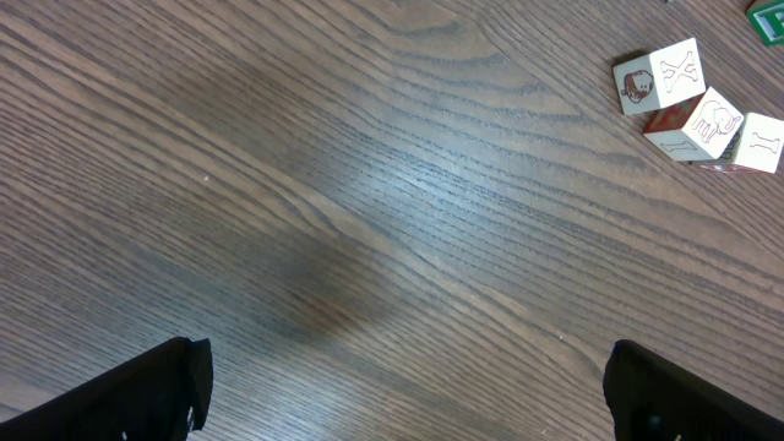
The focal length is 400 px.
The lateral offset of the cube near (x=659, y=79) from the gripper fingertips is 14.5 centimeters right.
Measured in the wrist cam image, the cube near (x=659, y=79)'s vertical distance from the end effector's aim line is 4.7 centimeters up.
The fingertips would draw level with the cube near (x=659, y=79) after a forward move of 15.7 centimeters.
